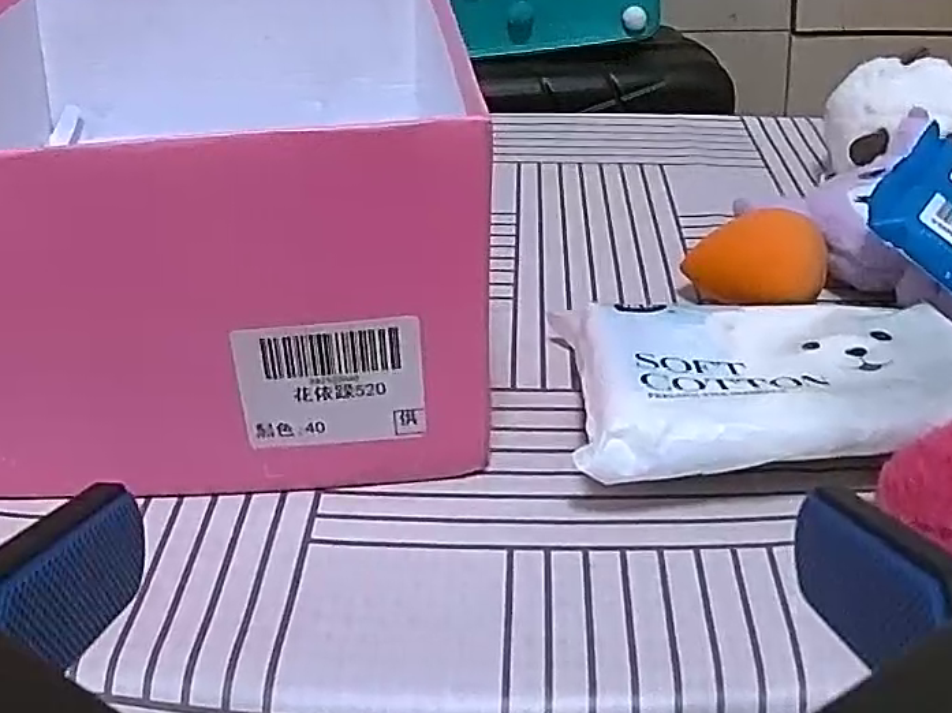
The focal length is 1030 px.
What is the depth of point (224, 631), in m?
0.240
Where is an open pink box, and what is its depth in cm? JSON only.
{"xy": [133, 288], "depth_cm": 25.4}
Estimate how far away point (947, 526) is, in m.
0.231
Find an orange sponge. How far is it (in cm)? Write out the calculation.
Position in the image: (761, 258)
Edge pixels: (683, 254), (829, 254)
Apparent span = 829 − 683 = 146 px
Physical span ≈ 5.5 cm
Depth = focal length × physical span / apparent span = 1030 × 5.5 / 146 = 38.8 cm
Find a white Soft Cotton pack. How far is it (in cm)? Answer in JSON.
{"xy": [788, 391], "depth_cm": 28.1}
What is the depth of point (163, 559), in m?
0.265
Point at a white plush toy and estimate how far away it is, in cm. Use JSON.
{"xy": [904, 104], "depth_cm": 41.9}
